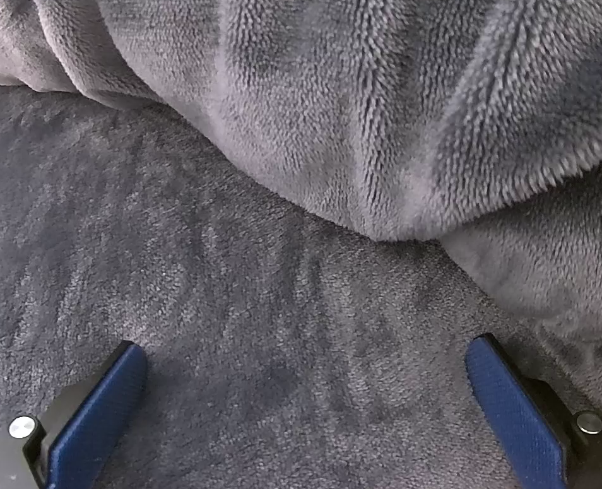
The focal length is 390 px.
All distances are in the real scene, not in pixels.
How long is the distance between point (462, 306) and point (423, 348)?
0.036 metres

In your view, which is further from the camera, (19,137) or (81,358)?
(19,137)

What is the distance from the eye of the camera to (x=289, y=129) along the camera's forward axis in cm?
15.1

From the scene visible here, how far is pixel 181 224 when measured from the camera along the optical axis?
22.8 cm

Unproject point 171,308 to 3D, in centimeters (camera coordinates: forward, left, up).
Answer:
(20.0, 7.0, -3.5)

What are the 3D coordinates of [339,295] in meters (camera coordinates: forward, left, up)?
(0.209, -0.021, -0.028)

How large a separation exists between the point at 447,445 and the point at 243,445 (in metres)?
0.100

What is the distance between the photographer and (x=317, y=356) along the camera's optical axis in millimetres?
191

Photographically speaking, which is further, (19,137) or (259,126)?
(19,137)

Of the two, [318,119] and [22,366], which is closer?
[318,119]

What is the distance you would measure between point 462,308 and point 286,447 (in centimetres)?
12.3

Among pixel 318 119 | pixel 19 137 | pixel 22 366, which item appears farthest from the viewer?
pixel 19 137

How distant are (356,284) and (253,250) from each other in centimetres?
6.1

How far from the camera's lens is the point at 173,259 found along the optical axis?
0.707 ft

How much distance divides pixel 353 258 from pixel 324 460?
113mm

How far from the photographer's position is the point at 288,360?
189mm

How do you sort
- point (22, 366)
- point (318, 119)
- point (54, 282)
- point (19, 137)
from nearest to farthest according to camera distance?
point (318, 119) → point (22, 366) → point (54, 282) → point (19, 137)

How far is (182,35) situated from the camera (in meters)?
0.142

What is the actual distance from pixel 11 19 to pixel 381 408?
0.322 m

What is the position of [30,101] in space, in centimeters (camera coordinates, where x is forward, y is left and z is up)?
(28.7, 26.2, 13.5)

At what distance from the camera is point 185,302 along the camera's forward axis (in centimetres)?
20.2

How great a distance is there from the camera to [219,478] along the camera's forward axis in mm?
154

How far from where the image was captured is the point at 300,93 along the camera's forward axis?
136mm
